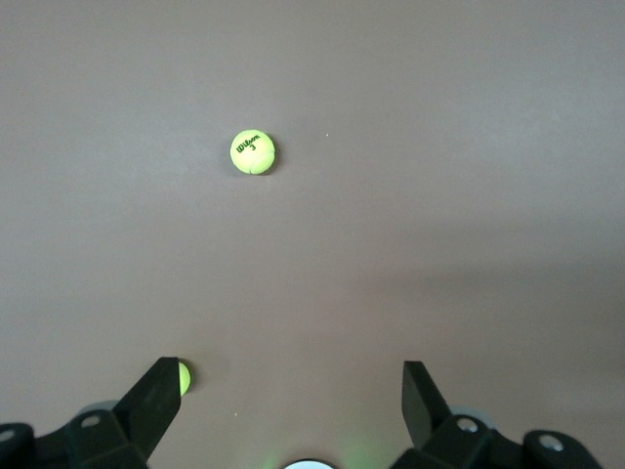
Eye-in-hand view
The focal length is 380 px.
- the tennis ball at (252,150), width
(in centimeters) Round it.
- 7 cm
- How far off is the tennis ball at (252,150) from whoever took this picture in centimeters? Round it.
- 57 cm
